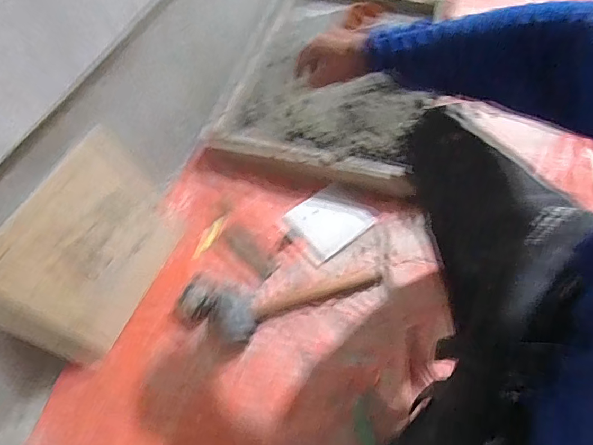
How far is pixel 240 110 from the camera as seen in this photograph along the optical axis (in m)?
1.066

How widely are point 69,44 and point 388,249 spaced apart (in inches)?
26.09

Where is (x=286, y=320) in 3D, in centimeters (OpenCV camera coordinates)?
(-1.7, 19.2, 81.3)

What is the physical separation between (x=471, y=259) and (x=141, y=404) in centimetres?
62.5

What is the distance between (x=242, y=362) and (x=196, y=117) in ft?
1.865

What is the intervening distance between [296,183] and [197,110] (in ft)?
0.936

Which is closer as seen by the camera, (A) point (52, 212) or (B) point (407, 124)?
(A) point (52, 212)

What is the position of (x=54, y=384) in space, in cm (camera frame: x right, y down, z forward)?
(-42.6, 28.8, 76.7)

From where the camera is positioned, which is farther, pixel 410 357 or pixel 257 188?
pixel 257 188

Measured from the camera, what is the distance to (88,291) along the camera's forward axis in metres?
0.761

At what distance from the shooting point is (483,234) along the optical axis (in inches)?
19.52

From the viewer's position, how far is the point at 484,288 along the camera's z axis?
483 mm

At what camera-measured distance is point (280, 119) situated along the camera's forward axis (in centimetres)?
106.0

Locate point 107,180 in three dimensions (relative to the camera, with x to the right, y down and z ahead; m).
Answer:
(-0.338, -0.076, 0.773)

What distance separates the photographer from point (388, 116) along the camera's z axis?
1.016 m

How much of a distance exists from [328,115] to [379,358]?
0.618 meters

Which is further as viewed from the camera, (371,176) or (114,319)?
(371,176)

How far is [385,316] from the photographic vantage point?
2.587 ft

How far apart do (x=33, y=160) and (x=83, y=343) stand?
330 mm

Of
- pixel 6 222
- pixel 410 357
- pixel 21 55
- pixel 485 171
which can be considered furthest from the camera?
pixel 410 357

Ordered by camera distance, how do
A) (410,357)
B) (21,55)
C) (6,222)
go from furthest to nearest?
1. (410,357)
2. (6,222)
3. (21,55)

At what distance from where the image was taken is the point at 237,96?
106.4 cm

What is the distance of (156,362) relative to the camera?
79.9 cm
